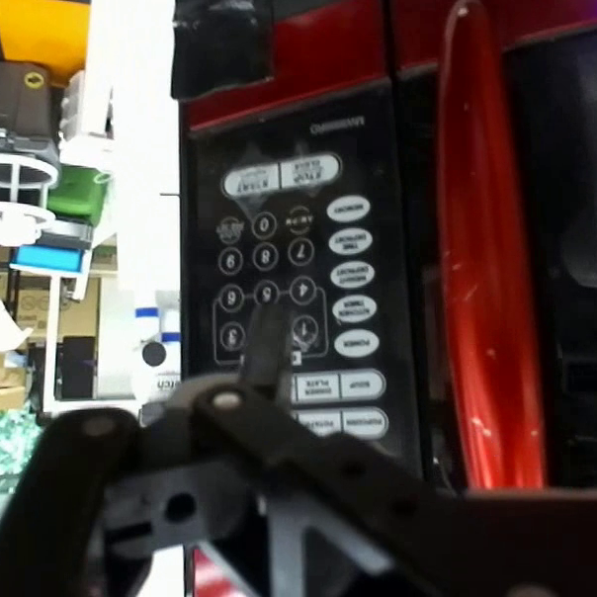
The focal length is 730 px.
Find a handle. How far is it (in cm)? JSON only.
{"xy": [484, 261], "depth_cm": 22.7}
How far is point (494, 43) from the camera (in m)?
0.250
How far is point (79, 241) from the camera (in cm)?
322.2
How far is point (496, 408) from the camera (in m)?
0.218
